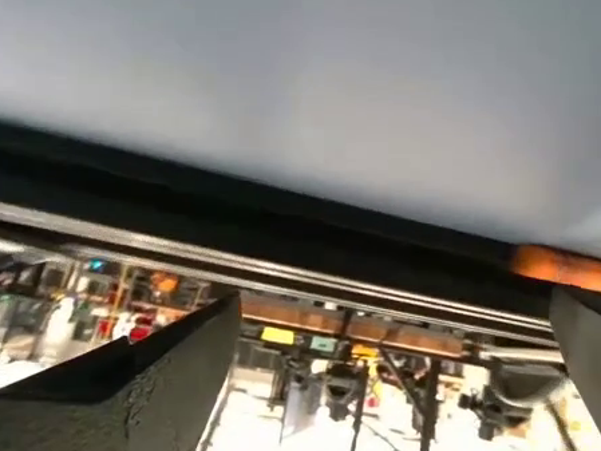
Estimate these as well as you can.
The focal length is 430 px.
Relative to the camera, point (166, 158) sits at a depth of 10.2 cm.
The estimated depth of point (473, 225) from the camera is 10.0 cm.
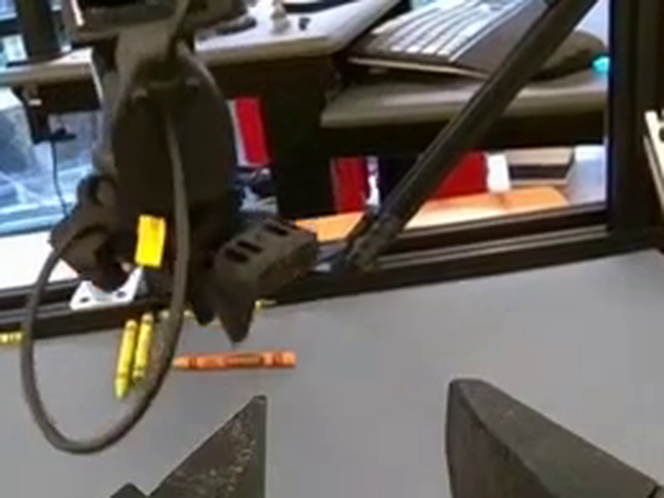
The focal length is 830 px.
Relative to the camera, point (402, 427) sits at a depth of 48.0 cm.
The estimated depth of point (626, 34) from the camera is 59.1 cm.
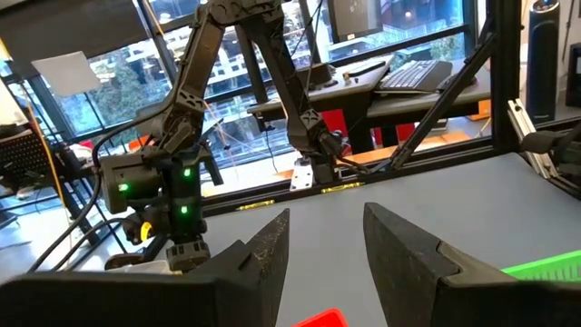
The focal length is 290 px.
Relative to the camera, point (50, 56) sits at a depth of 301.0 cm.
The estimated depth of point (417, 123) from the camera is 87.0 cm.
